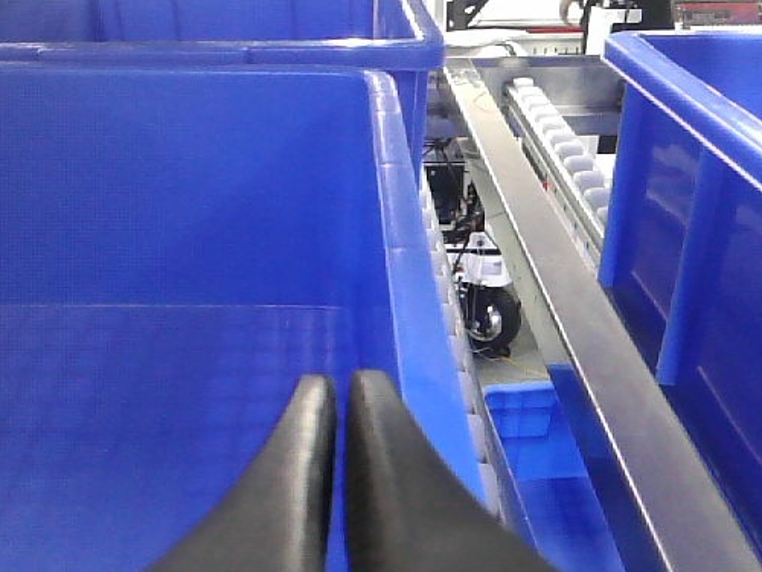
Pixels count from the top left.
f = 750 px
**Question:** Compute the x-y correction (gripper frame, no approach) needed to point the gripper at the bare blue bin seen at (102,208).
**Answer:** left by 5.5 inches, down by 3.1 inches

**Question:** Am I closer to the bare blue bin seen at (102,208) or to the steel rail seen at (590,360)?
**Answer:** steel rail

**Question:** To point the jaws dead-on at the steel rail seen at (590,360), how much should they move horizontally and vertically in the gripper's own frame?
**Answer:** right by 5.2 inches, down by 5.3 inches

